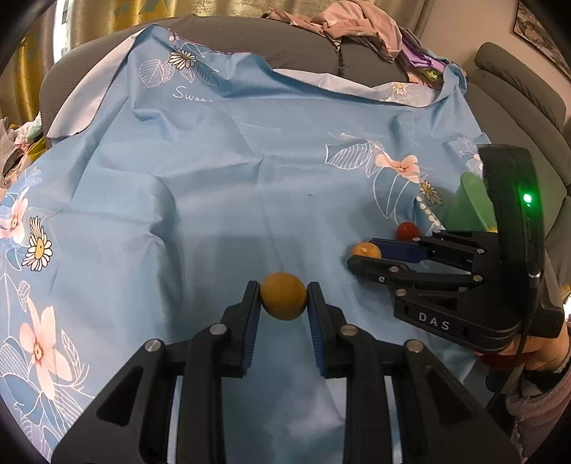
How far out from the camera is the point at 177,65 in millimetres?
294

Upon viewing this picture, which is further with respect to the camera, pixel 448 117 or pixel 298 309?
pixel 448 117

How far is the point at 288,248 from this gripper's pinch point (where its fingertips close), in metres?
0.067

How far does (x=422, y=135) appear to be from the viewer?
1.622 feet

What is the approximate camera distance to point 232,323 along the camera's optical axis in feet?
0.273

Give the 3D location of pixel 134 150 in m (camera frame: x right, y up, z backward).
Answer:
(-0.203, 0.110, -0.225)

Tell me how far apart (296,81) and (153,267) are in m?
0.480

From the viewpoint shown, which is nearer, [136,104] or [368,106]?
[136,104]

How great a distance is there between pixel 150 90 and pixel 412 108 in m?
0.664

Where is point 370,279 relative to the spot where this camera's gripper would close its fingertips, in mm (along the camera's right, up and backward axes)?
(66, -1, -29)

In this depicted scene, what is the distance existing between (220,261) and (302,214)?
0.312 feet

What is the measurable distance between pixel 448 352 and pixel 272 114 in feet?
1.379

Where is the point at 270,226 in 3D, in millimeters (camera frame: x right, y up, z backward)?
(-15, 6, -204)

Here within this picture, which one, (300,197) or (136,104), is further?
(136,104)

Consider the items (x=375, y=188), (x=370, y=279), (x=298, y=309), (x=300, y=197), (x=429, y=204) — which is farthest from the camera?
(x=429, y=204)

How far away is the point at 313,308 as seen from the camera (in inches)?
3.78

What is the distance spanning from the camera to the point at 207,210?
0.655ft

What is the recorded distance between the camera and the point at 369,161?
0.896 ft

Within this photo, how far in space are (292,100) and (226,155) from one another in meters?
0.309

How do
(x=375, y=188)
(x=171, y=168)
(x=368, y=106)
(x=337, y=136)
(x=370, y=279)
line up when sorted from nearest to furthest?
1. (x=370, y=279)
2. (x=171, y=168)
3. (x=375, y=188)
4. (x=337, y=136)
5. (x=368, y=106)

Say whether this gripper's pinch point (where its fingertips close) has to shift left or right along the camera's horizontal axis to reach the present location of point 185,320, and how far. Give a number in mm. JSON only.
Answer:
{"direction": "left", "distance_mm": 72}

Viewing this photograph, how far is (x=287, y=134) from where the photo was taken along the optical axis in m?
0.297

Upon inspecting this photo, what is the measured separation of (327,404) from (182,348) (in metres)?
0.115

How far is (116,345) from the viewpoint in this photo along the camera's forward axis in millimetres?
107

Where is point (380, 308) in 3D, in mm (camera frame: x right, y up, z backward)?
(83, -66, -172)

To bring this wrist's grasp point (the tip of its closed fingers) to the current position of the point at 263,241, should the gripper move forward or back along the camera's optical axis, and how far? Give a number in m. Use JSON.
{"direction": "forward", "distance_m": 0.063}

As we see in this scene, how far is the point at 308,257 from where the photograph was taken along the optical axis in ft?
0.630
